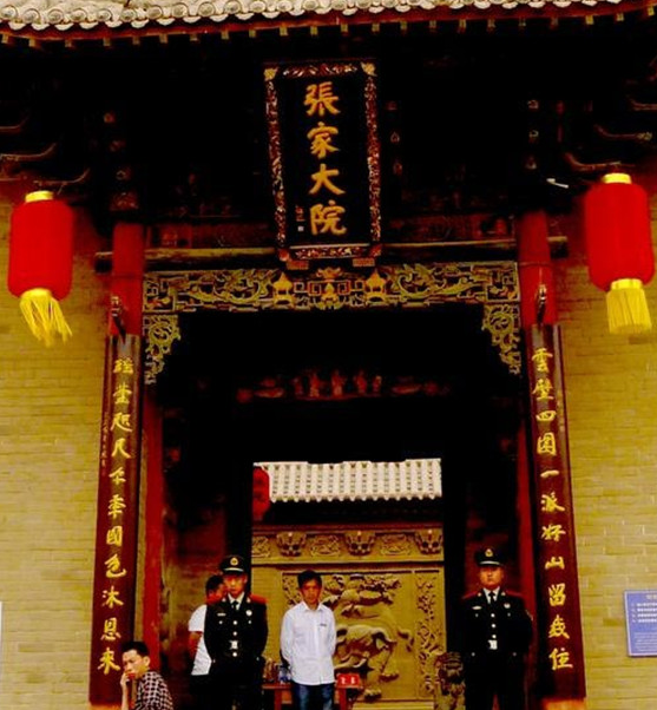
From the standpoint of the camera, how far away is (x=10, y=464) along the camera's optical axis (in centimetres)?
817

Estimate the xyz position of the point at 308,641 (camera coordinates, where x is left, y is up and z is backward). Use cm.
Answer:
(14, -206, -762)

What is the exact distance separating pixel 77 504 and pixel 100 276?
6.06 ft

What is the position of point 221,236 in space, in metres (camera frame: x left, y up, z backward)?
(0.78, 0.87, -7.79)

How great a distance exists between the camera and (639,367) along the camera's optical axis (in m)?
8.21

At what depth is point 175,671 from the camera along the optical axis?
8.29 metres

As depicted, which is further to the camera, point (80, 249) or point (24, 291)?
point (80, 249)

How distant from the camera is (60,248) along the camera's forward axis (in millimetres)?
7222

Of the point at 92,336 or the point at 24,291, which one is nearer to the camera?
the point at 24,291

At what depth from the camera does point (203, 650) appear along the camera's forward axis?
25.3 ft

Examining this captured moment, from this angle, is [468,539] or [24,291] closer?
[24,291]

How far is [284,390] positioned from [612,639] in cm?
329

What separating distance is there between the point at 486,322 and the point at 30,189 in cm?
407

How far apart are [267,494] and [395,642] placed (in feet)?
8.55

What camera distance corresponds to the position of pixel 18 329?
852 centimetres

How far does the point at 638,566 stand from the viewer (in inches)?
306

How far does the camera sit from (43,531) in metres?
8.01

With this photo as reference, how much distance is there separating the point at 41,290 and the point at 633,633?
189 inches

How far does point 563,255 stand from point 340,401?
2.28 meters

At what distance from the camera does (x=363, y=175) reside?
7.31m

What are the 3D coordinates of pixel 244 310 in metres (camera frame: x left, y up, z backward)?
(0.60, 0.31, -7.59)
